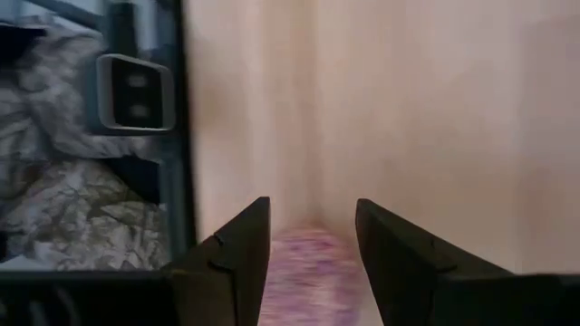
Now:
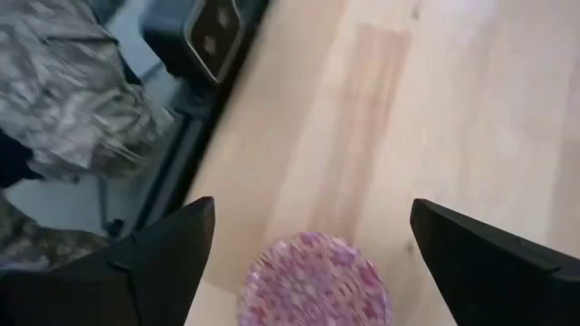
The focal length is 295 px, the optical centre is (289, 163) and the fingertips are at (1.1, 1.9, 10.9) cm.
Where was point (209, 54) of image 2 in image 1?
[142, 118]
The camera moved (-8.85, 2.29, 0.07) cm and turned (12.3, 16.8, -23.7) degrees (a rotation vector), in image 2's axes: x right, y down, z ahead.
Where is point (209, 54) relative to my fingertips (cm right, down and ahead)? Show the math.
Match in image 1: (142, 118)
Lens distortion: small
With the camera's turn undone = (142, 118) rotated by (-12.3, -16.8, 23.7) degrees = (48, 93)
Disparity in x = 48 − 209 = -161 px
Pixels from centre = 48 − 289 = -241 px
Depth = (focal length × move right − pixels from centre × move ahead) / disparity = (295 × (-8.85) − (-241) × 0.07) / (-161) = (-2610.75 − (-16.87)) / (-161) = -2593.88 / (-161) = 16.1 cm
Right of the camera = (x − centre x) × depth / focal length = (209 − 289) × 16.1 / 295 = -4.4 cm
Down from the camera = (y − centre y) × depth / focal length = (54 − 163) × 16.1 / 295 = -5.9 cm
Offset = (right, down, depth) − fingertips = (-4.4, -5.9, 16.1) − (1.1, 1.9, 10.9) = (-5.5, -7.8, 5.2) cm
Would closing now pinch that exact spot? no
